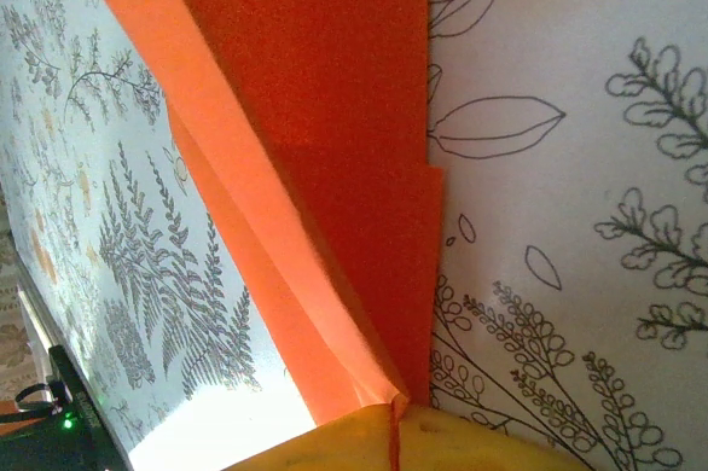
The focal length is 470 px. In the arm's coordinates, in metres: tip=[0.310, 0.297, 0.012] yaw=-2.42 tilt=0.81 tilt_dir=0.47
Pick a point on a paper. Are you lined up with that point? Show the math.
Paper: pixel (326, 138)
Going straight down, the gripper lands at: (403, 421)
Offset right in the picture ≈ -0.006 m
Offset up in the picture ≈ 0.056 m
Picture right, in the arm's axes = (cos(yaw), sin(yaw)) = (cos(-2.42), sin(-2.42)) = (-0.751, -0.661)
Picture up, in the arm's axes = (-sin(yaw), cos(yaw)) = (0.661, -0.751)
Move = offset right · picture right + offset up · picture up = -0.006 · (-0.751, -0.661) + 0.056 · (0.661, -0.751) = (0.042, -0.038) m
New position = tip + move = (0.310, 0.297) + (0.042, -0.038) = (0.352, 0.259) m
Distance to move = √(0.042² + (-0.038)²) = 0.057 m
Lined up (within 0.02 m)? 0.057 ≥ 0.02, so no
